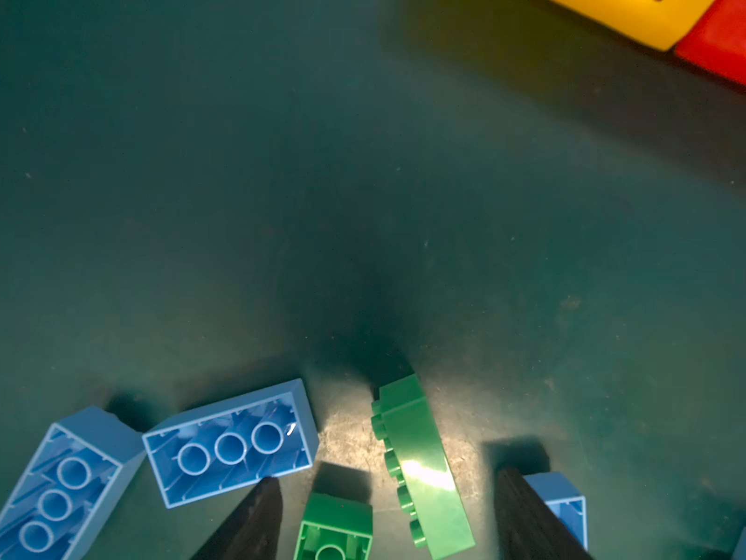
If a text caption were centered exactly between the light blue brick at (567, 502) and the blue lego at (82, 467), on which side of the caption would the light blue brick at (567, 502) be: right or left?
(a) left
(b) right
(b)
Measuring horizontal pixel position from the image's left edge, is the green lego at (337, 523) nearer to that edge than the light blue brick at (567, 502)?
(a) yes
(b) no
(a)
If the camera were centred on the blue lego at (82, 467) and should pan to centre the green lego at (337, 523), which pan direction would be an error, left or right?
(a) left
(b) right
(a)
